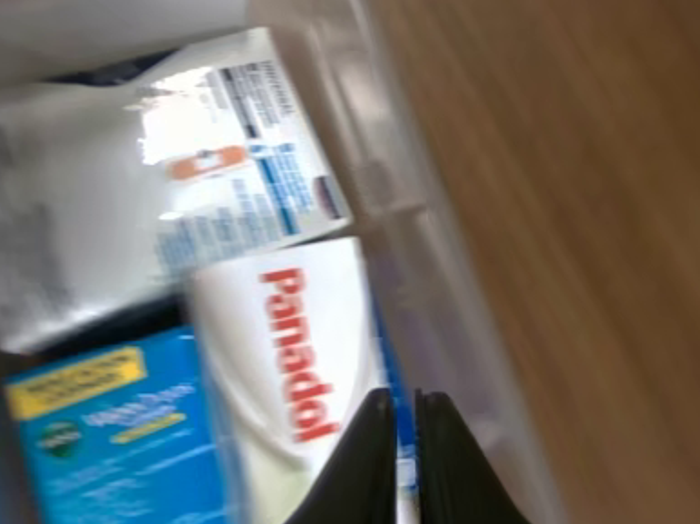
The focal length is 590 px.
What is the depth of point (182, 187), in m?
0.186
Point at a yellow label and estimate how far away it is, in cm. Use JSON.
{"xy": [102, 374], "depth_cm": 17.4}
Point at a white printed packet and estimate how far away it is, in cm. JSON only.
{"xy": [149, 176], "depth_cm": 18.3}
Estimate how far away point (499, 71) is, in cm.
29.2
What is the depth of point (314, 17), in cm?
26.6
